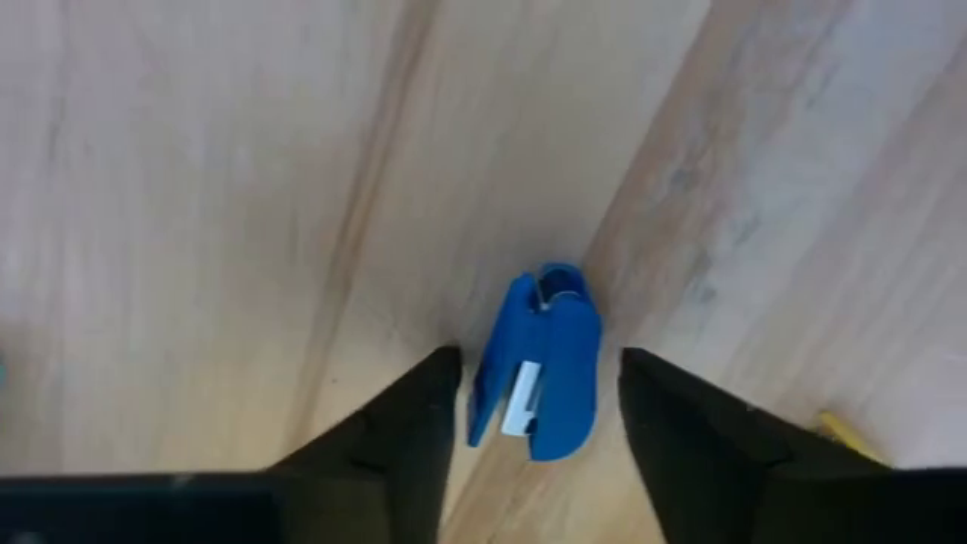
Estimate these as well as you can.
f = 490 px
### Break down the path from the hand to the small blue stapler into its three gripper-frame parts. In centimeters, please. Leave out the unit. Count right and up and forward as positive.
[0.1, 1.4, -1.6]

